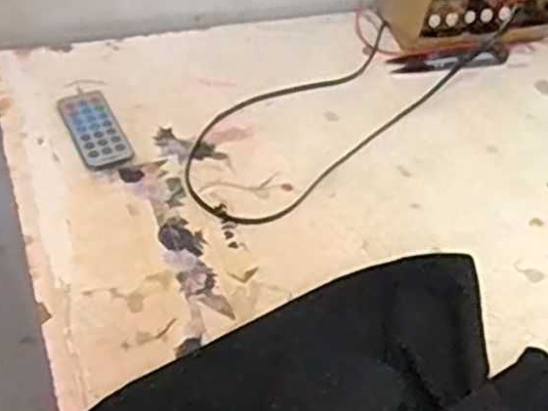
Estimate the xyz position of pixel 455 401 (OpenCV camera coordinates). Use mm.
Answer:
(108, 119, 470)

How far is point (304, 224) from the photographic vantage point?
0.596 metres

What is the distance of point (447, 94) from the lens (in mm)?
712

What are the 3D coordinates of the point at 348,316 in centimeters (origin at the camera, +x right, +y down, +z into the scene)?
(4.7, 7.4, 51.1)

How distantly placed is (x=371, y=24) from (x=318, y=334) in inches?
14.73

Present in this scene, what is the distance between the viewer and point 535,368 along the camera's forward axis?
52.9 centimetres

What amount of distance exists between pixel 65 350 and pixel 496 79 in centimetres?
46.0

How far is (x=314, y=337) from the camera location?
499mm

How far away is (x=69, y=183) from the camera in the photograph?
589mm

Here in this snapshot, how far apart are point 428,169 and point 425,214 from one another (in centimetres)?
4.6

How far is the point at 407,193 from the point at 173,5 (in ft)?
0.917

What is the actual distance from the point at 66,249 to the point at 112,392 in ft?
0.395

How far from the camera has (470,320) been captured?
51.6cm

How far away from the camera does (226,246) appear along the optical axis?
572 mm

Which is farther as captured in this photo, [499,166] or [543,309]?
[499,166]

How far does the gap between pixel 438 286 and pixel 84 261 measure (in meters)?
0.244

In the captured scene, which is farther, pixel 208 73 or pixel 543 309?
pixel 208 73

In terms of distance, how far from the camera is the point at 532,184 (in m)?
0.655

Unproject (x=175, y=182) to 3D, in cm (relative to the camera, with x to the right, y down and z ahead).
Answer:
(-7.8, -1.7, 60.9)

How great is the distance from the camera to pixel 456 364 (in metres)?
0.490
